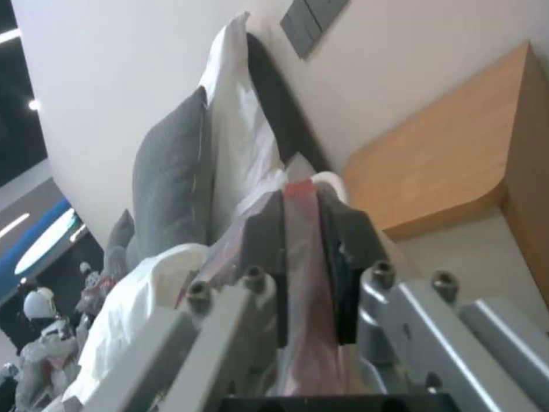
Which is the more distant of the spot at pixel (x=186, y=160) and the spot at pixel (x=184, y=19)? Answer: The spot at pixel (x=184, y=19)
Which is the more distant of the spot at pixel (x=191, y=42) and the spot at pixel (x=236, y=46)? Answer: The spot at pixel (x=191, y=42)
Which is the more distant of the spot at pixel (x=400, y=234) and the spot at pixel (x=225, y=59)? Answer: The spot at pixel (x=225, y=59)
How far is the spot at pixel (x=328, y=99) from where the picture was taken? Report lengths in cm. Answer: 72.2 cm
